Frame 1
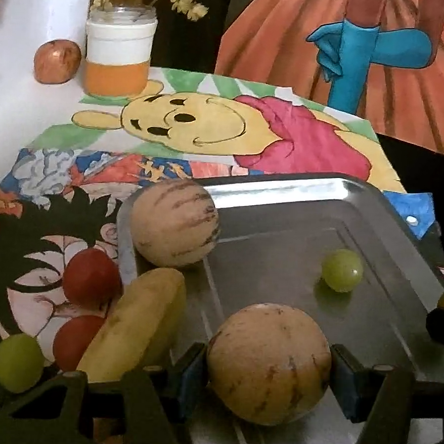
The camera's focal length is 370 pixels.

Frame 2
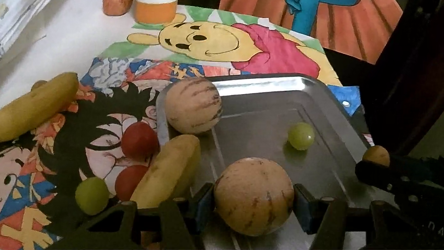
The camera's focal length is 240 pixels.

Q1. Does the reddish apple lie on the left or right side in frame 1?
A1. left

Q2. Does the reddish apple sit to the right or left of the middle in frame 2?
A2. left

